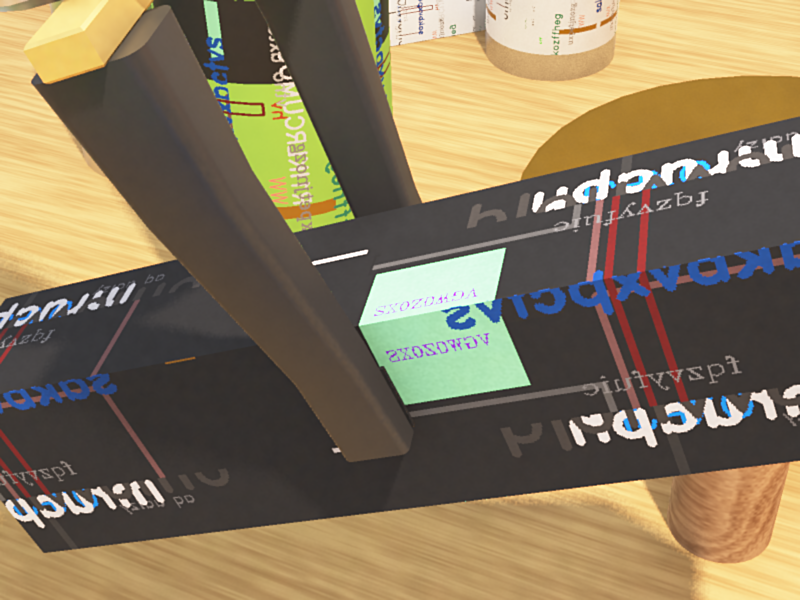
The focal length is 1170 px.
Q: Pick the nearer of point <21, 307> and point <122, 106>.
(A) point <21, 307> (B) point <122, 106>
A: (B) point <122, 106>
Q: Give the depth of point <604, 557> relative to the camera.
(A) 175 millimetres (B) 366 millimetres (C) 84 millimetres
A: (B) 366 millimetres
Q: Estimate, in the real 3D scene, the distance from point <29, 579> to point <604, 557>.
(A) 101 millimetres (B) 179 millimetres (C) 319 millimetres (D) 566 millimetres
A: (B) 179 millimetres
Q: Camera-wise, point <432, 474> or point <72, 3>, which is closer?
(A) point <72, 3> (B) point <432, 474>
A: (A) point <72, 3>
Q: Compute the depth of point <66, 100> in camera coordinates.
(A) 357 millimetres (B) 239 millimetres (C) 160 millimetres
A: (C) 160 millimetres
Q: From point <432, 474>, how far is point <21, 307>?
(A) 65 millimetres (B) 107 millimetres (C) 39 millimetres (D) 24 millimetres
A: (B) 107 millimetres
Q: If I'm looking through this camera, how far away is point <29, 579>?
(A) 533 millimetres (B) 1131 millimetres (C) 366 millimetres (D) 777 millimetres
A: (C) 366 millimetres
